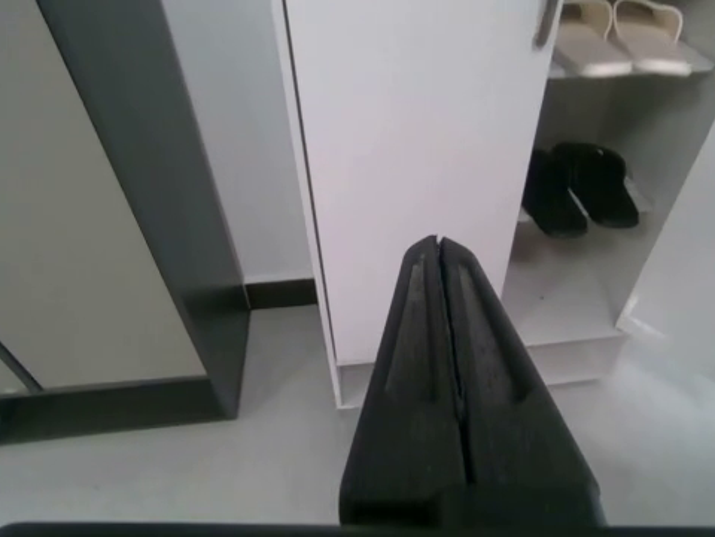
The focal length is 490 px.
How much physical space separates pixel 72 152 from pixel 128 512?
575 millimetres

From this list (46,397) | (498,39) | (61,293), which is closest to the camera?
(498,39)

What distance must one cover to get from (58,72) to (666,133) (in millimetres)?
751

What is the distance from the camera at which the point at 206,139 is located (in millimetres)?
847

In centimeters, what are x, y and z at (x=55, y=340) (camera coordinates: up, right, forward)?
(-10.4, -42.8, 72.5)

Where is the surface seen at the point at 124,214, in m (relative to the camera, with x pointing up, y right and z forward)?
(0.064, -0.273, 0.596)

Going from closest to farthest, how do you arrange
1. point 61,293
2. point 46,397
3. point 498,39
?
point 498,39
point 61,293
point 46,397

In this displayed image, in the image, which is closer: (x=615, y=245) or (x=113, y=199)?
(x=113, y=199)

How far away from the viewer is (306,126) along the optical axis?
53.6cm

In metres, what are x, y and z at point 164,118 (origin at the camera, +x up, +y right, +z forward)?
(0.206, -0.264, 0.693)

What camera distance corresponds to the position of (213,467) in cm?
84.1

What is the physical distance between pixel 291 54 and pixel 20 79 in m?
0.26

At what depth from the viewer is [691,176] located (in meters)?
0.61

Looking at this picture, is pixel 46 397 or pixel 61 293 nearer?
pixel 61 293

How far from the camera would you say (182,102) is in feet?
2.53

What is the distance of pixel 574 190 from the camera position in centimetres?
73.7

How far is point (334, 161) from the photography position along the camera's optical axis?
565 millimetres

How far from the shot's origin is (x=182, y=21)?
28.81 inches

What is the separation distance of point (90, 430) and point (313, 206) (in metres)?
0.62

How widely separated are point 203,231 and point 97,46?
33.9 centimetres

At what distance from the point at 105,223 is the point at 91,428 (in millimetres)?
467

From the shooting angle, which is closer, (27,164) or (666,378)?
(27,164)

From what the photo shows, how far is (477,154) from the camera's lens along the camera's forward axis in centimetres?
56.3
